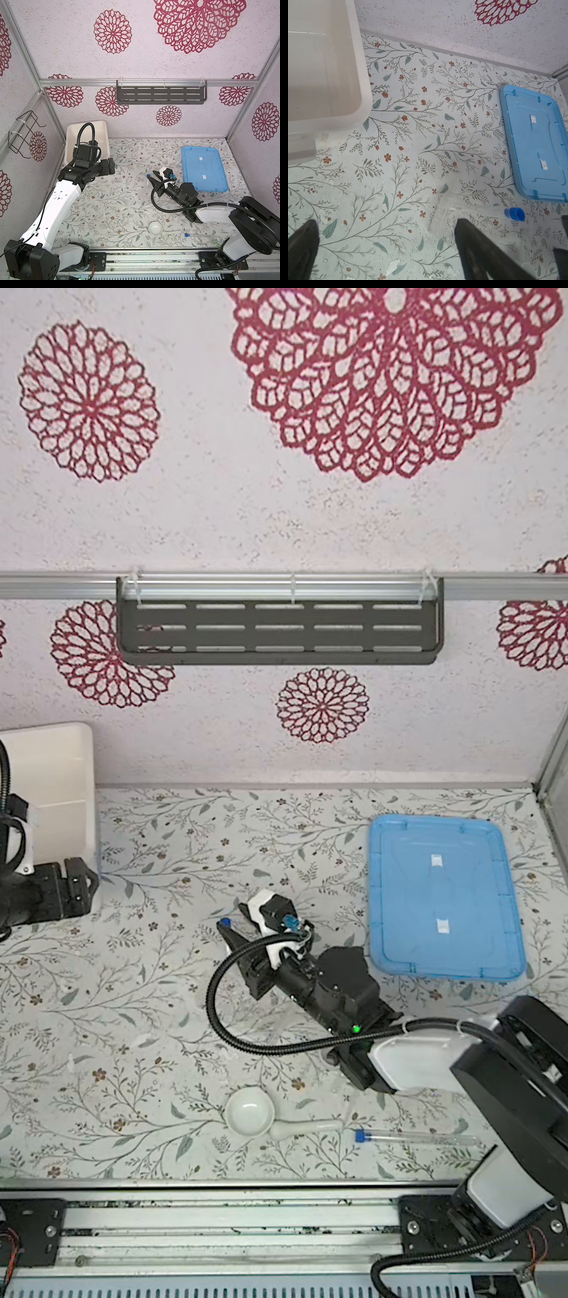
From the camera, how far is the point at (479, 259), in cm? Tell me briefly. Depth: 8.2 cm.
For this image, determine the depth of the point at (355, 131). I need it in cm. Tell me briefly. Looks like 32.0 cm.
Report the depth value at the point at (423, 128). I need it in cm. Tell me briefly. I'd say 40.8 cm.
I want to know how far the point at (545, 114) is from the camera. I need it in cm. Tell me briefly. It's roughly 65.2 cm from the lens.
